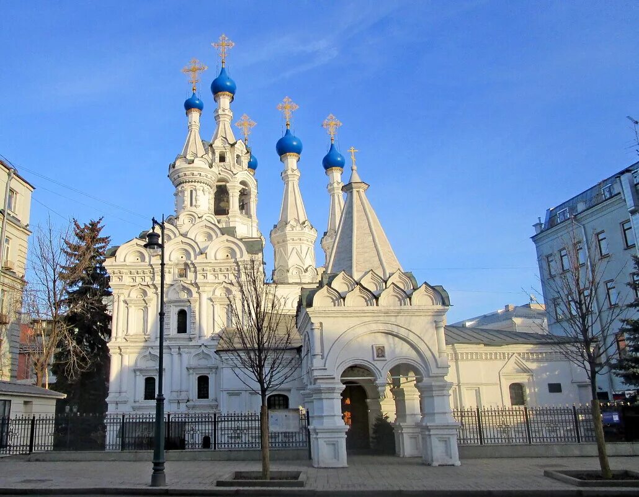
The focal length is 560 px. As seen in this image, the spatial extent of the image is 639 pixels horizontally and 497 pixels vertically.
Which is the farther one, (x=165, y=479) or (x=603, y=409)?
(x=603, y=409)

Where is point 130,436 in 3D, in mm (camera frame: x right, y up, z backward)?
(-6883, -6849, -20375)

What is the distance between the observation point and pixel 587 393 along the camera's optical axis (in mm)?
20594

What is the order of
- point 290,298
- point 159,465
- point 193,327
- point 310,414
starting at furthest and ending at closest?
point 290,298, point 193,327, point 310,414, point 159,465

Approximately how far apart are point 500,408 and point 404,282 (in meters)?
8.57

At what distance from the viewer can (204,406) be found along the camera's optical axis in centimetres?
2658

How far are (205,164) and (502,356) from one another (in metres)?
22.1

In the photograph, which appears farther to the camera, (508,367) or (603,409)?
(508,367)

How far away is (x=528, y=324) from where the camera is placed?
5166 cm

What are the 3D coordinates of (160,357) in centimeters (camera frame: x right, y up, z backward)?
(-348, -239, -1223)

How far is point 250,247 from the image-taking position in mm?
30969

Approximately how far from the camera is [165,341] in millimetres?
28031

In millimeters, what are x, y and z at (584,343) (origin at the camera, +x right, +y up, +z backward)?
(5725, -2049, -12070)

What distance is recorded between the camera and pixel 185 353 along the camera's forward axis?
27891 millimetres

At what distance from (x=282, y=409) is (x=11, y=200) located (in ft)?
48.4

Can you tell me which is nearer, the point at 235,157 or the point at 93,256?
the point at 93,256

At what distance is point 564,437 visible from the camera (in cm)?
1661

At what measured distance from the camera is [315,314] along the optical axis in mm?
14359

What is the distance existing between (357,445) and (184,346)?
1185 centimetres

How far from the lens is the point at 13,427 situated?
17.2m

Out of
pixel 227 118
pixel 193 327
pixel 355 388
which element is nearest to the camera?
pixel 355 388

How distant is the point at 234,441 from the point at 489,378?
950 centimetres

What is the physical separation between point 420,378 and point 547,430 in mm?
6192
